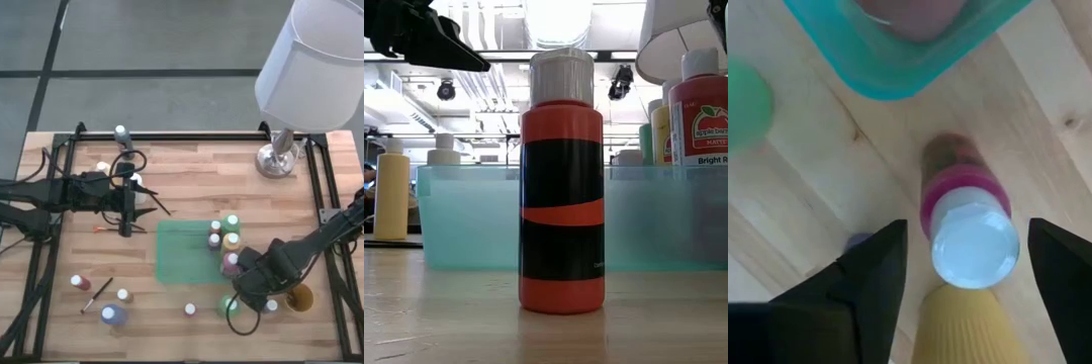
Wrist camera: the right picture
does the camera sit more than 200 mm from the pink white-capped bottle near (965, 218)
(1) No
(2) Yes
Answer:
(1) No
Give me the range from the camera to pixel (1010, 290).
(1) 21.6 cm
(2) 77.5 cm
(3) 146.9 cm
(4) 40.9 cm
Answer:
(1) 21.6 cm
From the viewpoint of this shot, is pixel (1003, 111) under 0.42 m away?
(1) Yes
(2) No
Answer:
(1) Yes
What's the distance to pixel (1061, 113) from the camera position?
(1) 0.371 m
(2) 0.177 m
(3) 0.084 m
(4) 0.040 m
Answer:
(2) 0.177 m
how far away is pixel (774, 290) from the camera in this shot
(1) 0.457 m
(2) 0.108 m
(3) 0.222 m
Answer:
(3) 0.222 m
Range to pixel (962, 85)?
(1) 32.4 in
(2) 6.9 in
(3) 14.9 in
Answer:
(2) 6.9 in
